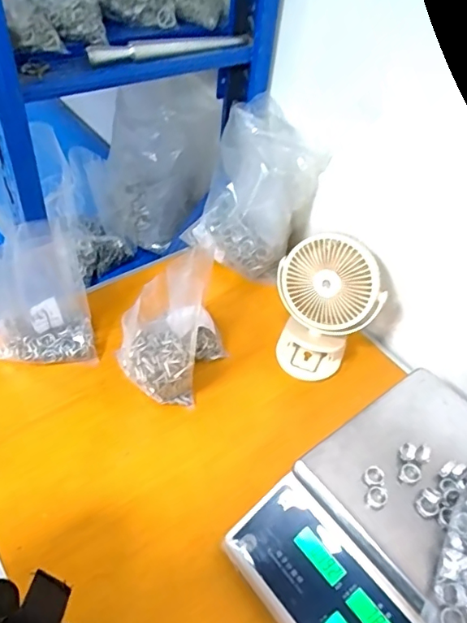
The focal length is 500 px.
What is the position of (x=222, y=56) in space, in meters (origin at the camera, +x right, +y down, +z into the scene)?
(-0.016, -0.361, 0.716)

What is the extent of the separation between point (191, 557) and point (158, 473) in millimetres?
108

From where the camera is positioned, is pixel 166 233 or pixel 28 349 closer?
pixel 28 349

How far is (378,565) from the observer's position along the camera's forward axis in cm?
48.3

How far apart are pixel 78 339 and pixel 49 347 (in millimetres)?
42

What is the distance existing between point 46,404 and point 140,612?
286mm

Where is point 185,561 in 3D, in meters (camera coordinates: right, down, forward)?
(-0.054, 0.280, 0.557)

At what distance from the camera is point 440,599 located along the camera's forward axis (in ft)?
1.443

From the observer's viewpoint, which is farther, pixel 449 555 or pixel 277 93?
pixel 277 93

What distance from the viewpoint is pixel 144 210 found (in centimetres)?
100.9

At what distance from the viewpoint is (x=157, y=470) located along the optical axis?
2.041ft

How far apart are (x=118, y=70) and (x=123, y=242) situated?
17.28 inches

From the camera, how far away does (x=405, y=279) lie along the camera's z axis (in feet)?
2.699

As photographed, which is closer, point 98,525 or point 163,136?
point 98,525

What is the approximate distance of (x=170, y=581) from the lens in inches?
21.33

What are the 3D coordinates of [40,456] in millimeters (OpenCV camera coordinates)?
(-241, 180, 619)

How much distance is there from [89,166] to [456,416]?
765 millimetres

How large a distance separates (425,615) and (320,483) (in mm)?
145

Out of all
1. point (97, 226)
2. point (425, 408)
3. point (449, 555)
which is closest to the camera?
point (449, 555)

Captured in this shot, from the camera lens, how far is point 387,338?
0.806 meters

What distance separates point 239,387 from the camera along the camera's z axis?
72.9 centimetres

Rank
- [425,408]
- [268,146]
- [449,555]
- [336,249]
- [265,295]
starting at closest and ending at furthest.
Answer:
[449,555] → [425,408] → [336,249] → [268,146] → [265,295]

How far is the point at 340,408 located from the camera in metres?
0.709
